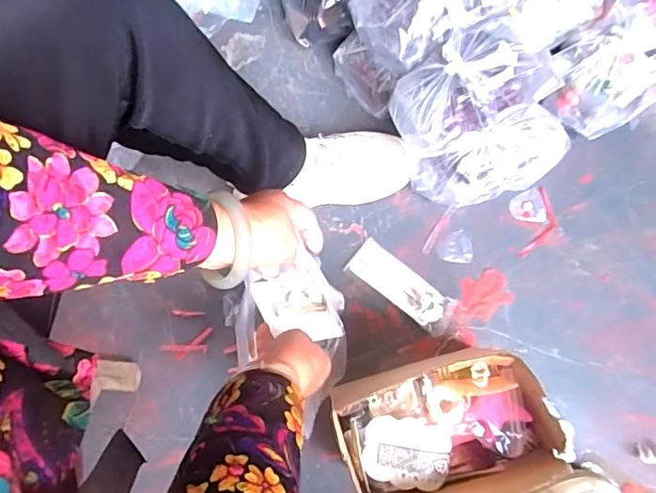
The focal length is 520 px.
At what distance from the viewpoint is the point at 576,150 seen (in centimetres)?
71.8

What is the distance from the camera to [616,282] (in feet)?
2.252

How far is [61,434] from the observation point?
0.311 metres

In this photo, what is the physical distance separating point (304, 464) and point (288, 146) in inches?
15.19

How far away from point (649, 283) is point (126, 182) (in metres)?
0.658

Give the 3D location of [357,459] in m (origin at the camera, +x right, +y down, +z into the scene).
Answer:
(0.029, 0.212, 0.522)

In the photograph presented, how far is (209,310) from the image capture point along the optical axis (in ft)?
2.253

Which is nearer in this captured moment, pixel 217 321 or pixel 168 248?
pixel 168 248

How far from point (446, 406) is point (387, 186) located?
0.970 ft

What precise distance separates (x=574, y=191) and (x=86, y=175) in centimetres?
62.3

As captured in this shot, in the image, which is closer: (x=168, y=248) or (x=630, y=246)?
(x=168, y=248)

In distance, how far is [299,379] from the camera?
432mm

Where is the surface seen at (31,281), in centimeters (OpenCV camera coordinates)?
(-17.8, 2.1, 31.4)

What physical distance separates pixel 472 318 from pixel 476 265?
2.74 inches

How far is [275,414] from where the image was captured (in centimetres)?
37.3

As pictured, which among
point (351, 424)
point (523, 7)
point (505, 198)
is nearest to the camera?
point (351, 424)

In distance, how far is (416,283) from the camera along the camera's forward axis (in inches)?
26.91

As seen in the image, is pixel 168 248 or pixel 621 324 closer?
pixel 168 248

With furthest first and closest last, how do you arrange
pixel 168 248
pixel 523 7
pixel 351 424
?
pixel 523 7
pixel 351 424
pixel 168 248

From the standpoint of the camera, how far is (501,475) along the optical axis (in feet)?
1.675

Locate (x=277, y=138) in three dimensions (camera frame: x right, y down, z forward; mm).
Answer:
(-53, -114, 556)

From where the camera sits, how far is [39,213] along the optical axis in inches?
11.47

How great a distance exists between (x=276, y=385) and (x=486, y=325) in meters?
0.372
